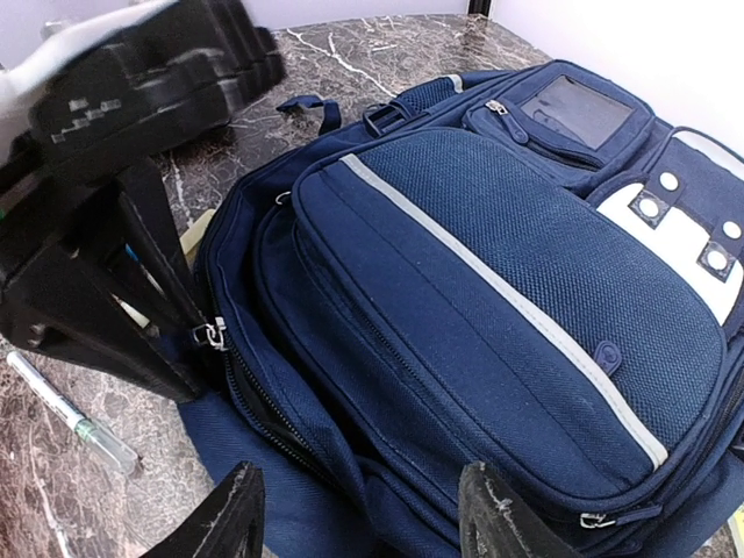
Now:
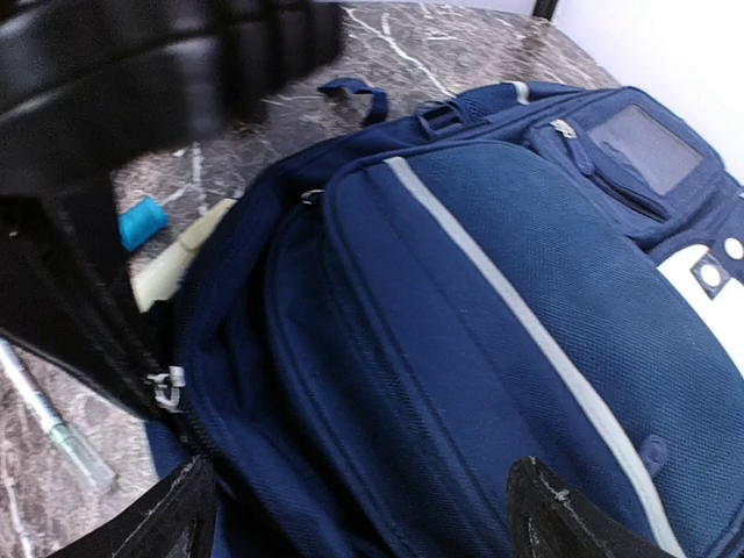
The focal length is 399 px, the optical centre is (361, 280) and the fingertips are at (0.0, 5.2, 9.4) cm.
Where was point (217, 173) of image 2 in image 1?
[198, 192]
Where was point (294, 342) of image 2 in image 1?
[286, 310]
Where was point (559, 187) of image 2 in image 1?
[496, 156]
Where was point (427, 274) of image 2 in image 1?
[385, 241]
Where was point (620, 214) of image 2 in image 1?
[555, 170]
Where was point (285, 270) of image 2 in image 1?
[270, 258]
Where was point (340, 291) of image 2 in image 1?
[317, 268]
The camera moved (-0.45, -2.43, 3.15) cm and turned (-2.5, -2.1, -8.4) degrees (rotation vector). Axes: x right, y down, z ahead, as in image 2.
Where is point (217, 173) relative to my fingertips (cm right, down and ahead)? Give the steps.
Same point in image 1: (198, 192)
Lens distortion: too large to triangulate
Estimated depth ≈ 25.9 cm
Right of the camera ≈ -10.0 cm
Down from the camera ≈ -7.4 cm
Offset = (right, down, depth) - fingertips = (-10.0, -7.4, 25.9) - (0.0, 5.2, 9.4) = (-10.0, -12.6, 16.5) cm
Between the fingers? no
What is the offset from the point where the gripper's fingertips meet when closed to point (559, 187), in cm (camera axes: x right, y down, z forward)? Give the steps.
Same point in image 1: (496, 156)
Lens distortion: large, but it mostly cancels out here
Without the rotation = (496, 156) rotated by (2.5, 2.1, 8.4) degrees = (533, 158)
Disparity in y = 158 - 187 = -29 px
Pixels from centre = 158 - 280 = -122 px
Depth = (focal length × move down - pixels from centre × move ahead) / disparity = (399 × (-2.43) - (-122) × 3.15) / (-29) = (-969.57 - (-384.3)) / (-29) = -585.27 / (-29) = 20.2 cm
Right of the camera ≈ 11.2 cm
Down from the camera ≈ -5.2 cm
Offset = (right, down, depth) - fingertips = (11.2, -5.2, 20.2) - (0.0, 5.2, 9.4) = (11.2, -10.4, 10.8) cm
Between the fingers? no
